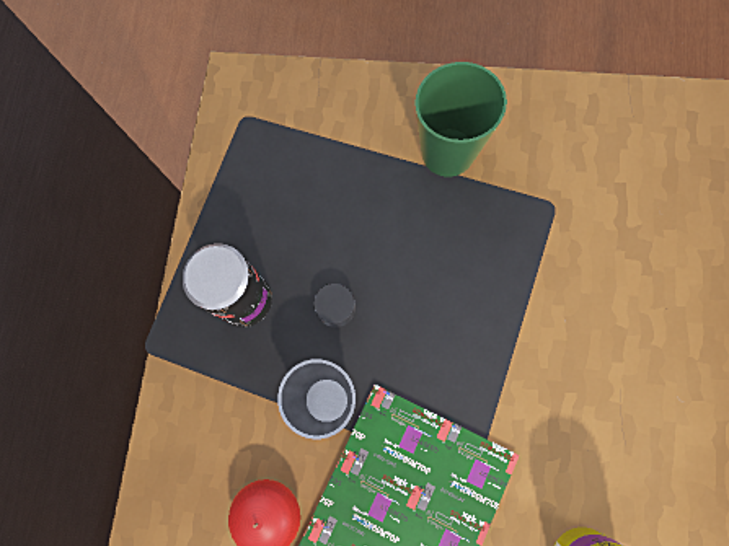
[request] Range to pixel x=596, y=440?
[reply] 0.584 m
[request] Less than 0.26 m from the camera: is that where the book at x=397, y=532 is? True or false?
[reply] false
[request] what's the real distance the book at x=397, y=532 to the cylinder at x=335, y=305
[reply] 0.243 m
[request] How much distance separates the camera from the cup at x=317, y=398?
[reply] 0.599 m
